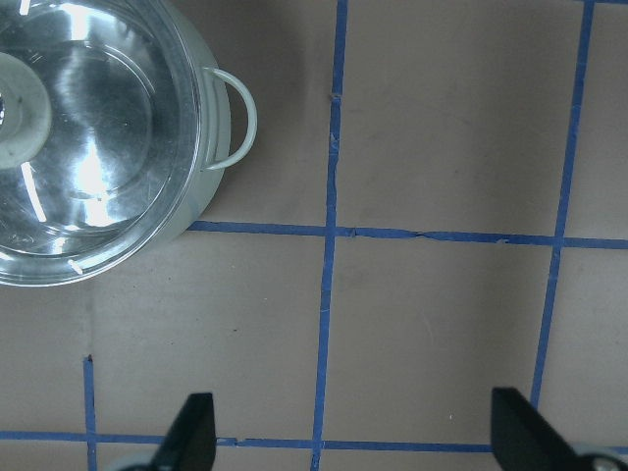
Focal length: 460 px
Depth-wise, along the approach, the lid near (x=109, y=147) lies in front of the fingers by 9 inches.
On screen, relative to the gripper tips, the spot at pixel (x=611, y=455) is lower.
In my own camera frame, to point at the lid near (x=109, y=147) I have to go up.
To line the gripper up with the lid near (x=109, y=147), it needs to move 7 inches left.
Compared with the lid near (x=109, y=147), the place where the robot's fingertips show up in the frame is lower.
